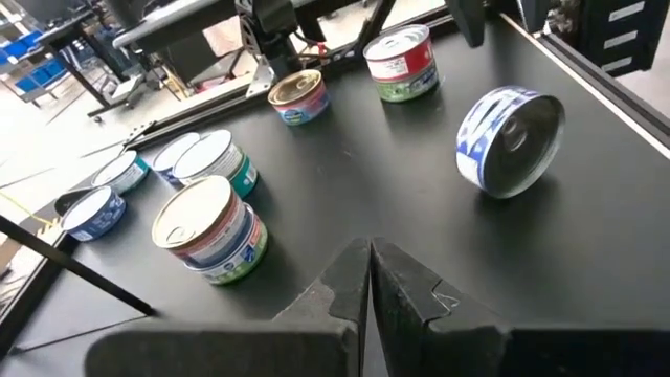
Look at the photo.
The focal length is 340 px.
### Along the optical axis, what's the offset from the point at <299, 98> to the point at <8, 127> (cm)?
415.6 centimetres

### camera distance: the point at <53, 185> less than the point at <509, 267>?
no

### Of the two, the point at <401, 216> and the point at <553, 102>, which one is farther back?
the point at <401, 216>

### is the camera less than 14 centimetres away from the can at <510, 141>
no

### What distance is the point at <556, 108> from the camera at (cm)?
25.0 centimetres

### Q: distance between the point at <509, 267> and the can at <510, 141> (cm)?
9.9 centimetres

